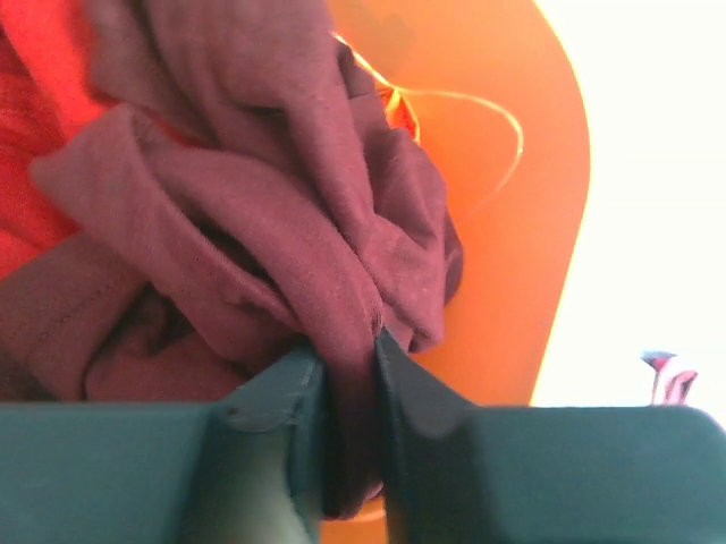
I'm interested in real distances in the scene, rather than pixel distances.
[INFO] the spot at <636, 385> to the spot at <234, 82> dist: 0.70 meters.
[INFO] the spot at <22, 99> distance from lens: 0.16 meters.
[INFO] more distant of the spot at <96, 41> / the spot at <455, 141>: The spot at <455, 141>.
